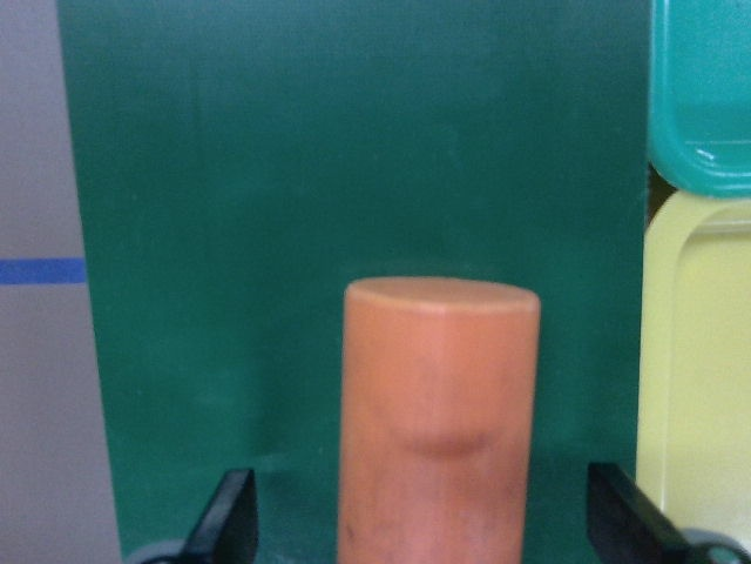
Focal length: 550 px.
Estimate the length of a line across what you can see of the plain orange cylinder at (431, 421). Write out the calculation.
Physical size ≈ 4.9 cm
Endpoints: (342, 419), (532, 424)
Apparent size = √((532 - 342)² + (424 - 419)²) = 190 px
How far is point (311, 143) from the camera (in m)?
0.14
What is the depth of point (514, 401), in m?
0.13
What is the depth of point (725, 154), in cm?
19.6
